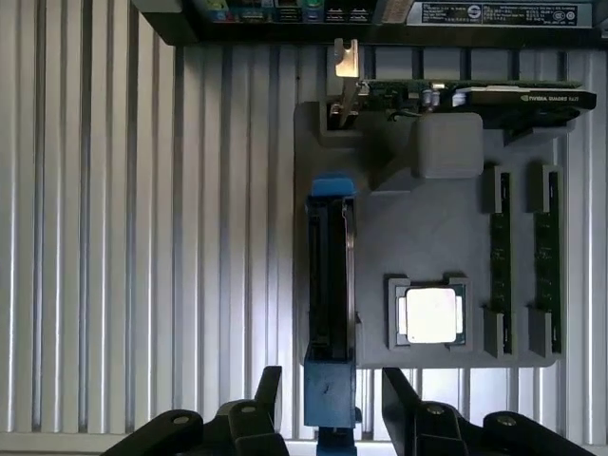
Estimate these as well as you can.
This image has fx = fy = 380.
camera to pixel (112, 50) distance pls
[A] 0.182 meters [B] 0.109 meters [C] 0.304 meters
C

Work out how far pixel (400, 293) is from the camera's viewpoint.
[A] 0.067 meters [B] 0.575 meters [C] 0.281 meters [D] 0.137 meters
C

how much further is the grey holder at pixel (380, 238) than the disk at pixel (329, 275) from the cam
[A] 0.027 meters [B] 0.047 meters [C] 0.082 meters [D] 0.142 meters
D

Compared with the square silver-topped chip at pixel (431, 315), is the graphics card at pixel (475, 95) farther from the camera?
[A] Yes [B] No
B

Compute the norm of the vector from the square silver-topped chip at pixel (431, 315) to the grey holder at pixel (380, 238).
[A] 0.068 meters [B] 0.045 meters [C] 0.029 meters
A

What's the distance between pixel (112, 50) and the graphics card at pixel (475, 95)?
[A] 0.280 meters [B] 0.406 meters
A

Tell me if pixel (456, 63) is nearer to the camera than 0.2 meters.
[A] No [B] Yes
A

